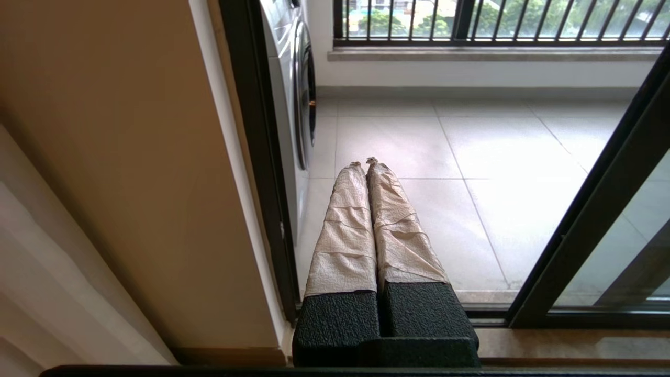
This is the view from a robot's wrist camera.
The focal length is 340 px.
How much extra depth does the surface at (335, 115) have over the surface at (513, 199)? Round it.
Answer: 0.5 meters
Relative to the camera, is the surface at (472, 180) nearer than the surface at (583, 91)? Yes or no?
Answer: Yes
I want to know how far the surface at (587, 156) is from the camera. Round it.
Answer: 1.7 meters
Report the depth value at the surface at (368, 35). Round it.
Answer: 2.1 meters
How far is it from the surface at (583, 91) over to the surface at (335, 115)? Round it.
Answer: 1.6 meters
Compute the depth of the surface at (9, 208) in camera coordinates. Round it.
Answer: 0.4 meters
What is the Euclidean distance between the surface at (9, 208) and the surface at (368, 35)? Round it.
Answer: 2.0 meters
